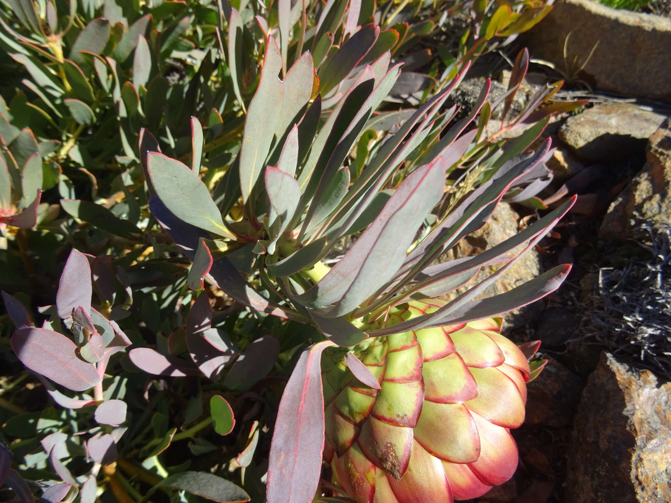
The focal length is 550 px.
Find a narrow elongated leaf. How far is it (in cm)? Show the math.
Position in the image: (261, 121)
Endpoints: (245, 202), (274, 40)
Span in the image = sqrt((274 - 245)^2 + (202 - 40)^2) = 165 px
Physical span ≈ 9.9 cm
Distance = focal length * physical span / span in the image = 550 * 9.9 / 165 = 33.0 cm
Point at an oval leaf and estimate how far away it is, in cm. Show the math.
Position in the image: (53, 358)
Endpoints: (14, 333), (95, 384)
Span in the image = sqrt((95 - 14)^2 + (384 - 333)^2) = 96 px
Physical span ≈ 5.7 cm
Distance = focal length * physical span / span in the image = 550 * 5.7 / 96 = 32.7 cm
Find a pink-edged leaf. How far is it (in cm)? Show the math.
Position in the image: (378, 245)
Endpoints: (322, 314), (444, 164)
Span in the image = sqrt((444 - 322)^2 + (314 - 164)^2) = 193 px
Physical span ≈ 9.7 cm
Distance = focal length * physical span / span in the image = 550 * 9.7 / 193 = 27.6 cm
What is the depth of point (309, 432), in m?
0.332
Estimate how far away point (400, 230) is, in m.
0.260
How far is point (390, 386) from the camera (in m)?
0.348
